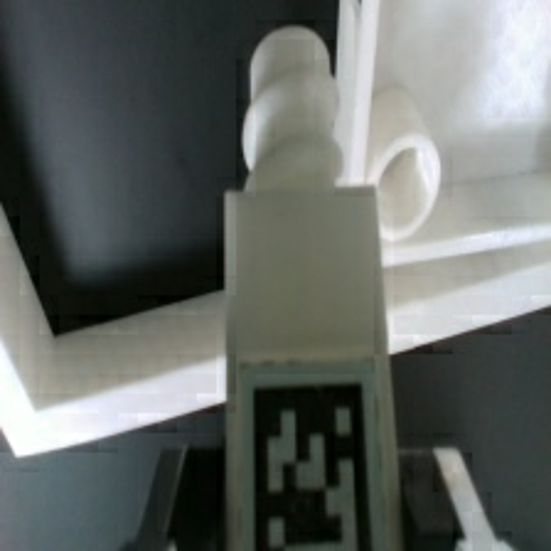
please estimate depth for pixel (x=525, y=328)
It's roughly 267 mm from the lens.
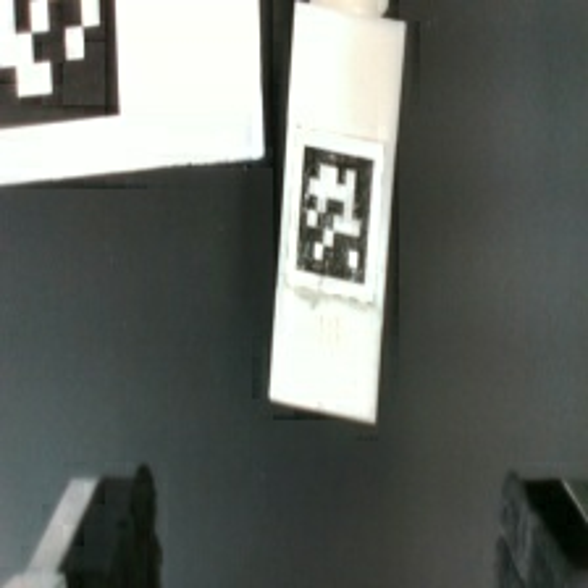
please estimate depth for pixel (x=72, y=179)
It's roughly 147 mm from the lens.
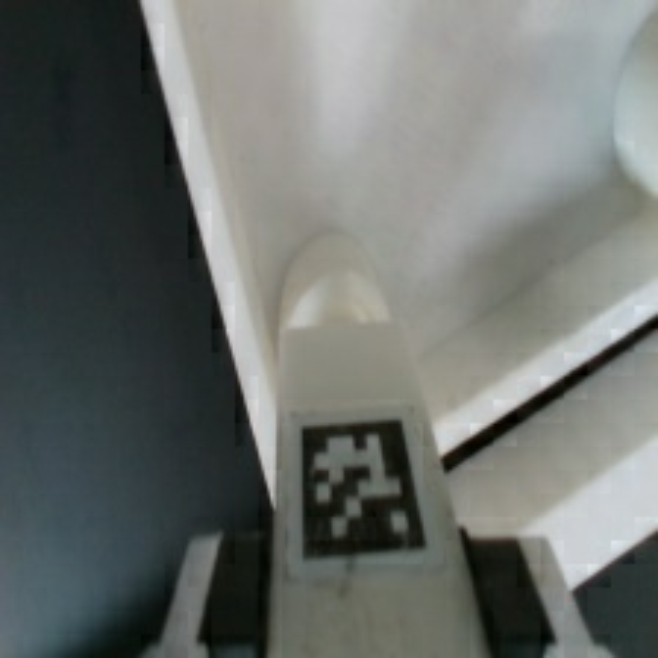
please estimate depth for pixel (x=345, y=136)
It's roughly 142 mm from the lens.
